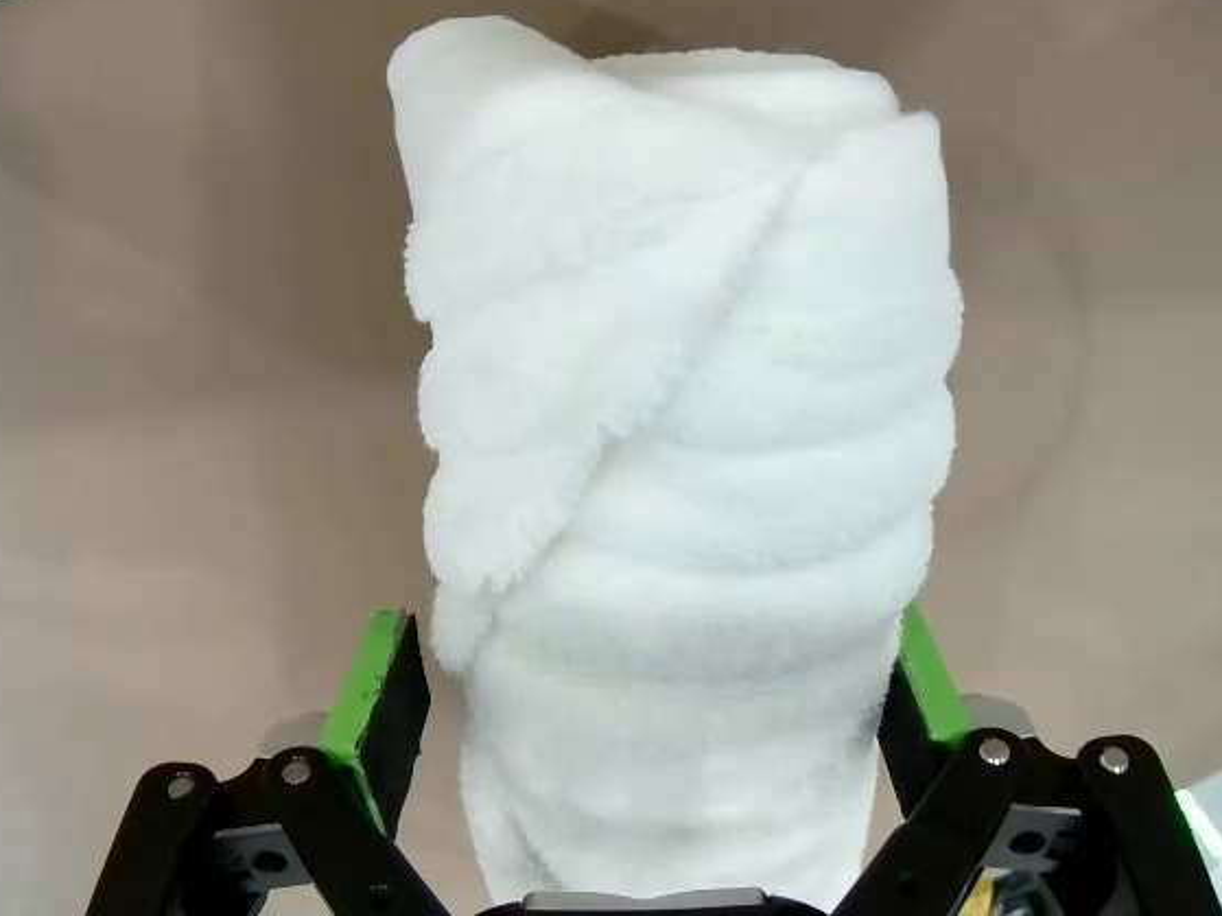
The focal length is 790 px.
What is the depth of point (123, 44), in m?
0.118
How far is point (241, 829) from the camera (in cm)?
8.0
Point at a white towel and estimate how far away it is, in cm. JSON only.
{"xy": [689, 503], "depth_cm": 9.0}
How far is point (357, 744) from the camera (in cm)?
9.7
